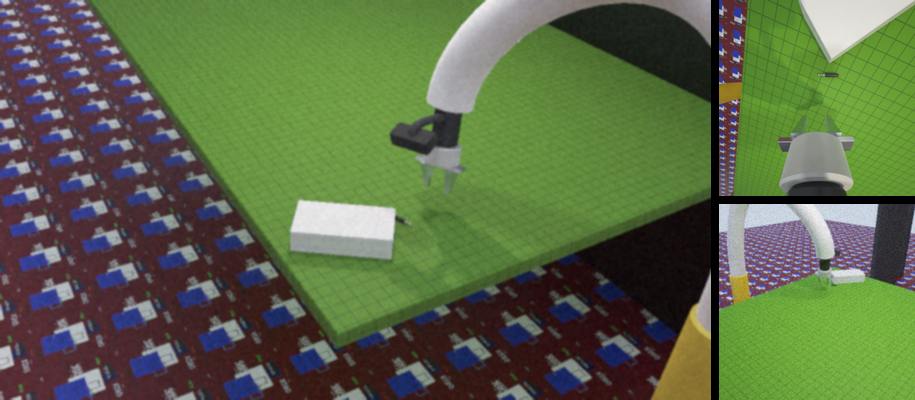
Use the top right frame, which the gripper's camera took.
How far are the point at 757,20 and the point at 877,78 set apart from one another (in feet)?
0.788

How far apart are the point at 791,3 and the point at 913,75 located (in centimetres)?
24.2

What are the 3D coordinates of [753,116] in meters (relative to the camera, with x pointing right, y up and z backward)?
(-0.165, -0.049, -0.188)

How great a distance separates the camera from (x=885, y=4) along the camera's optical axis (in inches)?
3.14

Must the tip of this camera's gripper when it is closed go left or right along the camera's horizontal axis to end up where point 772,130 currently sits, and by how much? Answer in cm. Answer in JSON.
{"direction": "left", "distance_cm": 11.9}

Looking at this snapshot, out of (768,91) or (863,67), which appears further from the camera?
(768,91)

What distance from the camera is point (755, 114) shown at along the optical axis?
0.607 feet

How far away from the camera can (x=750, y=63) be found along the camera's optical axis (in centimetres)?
15.0

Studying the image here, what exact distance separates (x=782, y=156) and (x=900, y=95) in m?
0.333

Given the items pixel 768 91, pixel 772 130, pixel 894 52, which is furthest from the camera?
pixel 772 130

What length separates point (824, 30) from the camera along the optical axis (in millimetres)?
91

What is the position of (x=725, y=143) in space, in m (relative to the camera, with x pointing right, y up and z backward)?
(-1.467, -0.732, -1.161)

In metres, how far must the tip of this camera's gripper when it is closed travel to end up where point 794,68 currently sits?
0.104

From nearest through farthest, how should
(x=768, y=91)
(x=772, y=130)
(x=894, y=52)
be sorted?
(x=894, y=52), (x=768, y=91), (x=772, y=130)

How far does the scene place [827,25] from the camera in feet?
0.293

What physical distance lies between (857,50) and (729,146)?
2.023m

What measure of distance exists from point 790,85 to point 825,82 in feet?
0.243

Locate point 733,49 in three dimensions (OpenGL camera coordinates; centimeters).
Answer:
(-84.8, 49.1, -73.8)

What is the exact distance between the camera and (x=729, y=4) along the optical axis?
24.89 inches

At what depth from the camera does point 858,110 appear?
0.159m

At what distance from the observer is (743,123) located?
0.647 feet

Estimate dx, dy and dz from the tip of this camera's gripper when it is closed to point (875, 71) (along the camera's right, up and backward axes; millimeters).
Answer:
(109, 83, -4)

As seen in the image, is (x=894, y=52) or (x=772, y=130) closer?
(x=894, y=52)

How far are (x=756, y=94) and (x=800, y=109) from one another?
10.7 centimetres

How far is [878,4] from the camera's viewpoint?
0.080 meters
